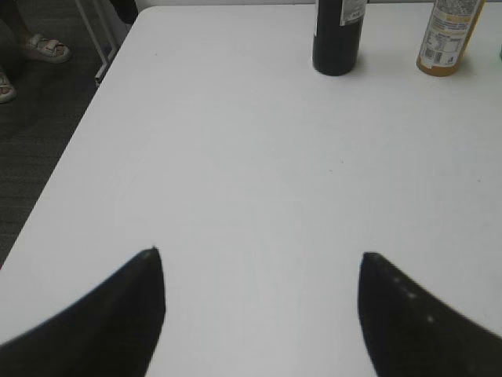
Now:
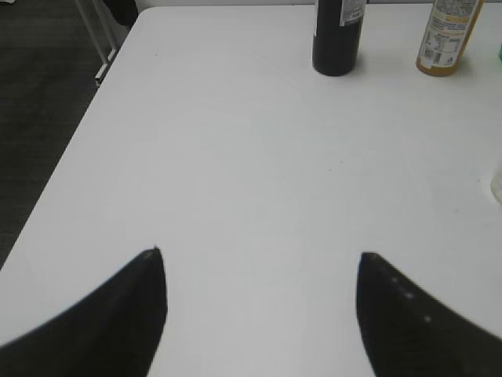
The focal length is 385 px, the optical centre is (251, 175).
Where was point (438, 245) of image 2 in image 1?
[440, 245]
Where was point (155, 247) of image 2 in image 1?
[154, 247]
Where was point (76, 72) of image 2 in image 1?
[75, 72]
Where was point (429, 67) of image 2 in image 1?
[430, 67]
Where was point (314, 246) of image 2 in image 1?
[314, 246]
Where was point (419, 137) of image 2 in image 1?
[420, 137]
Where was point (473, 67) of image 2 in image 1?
[474, 66]
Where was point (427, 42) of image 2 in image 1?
[428, 41]
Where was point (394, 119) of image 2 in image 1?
[395, 119]
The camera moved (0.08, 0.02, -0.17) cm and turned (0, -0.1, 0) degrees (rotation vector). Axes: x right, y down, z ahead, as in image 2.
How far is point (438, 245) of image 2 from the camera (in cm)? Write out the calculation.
Match in image 1: (440, 245)
Lens distortion: small
Without the rotation = (440, 245) rotated by (0, 0.1, 0) degrees = (441, 245)
Disparity in x = 441 - 438 = 3 px, too small to triangulate
Depth ≈ 35.8 cm
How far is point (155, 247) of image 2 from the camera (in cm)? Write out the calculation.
Match in image 1: (154, 247)
Lens distortion: small
Without the rotation = (154, 247) rotated by (0, 0.1, 0) degrees = (155, 247)
Disparity in x = 155 - 155 = 0 px, too small to triangulate
Depth ≈ 37.9 cm
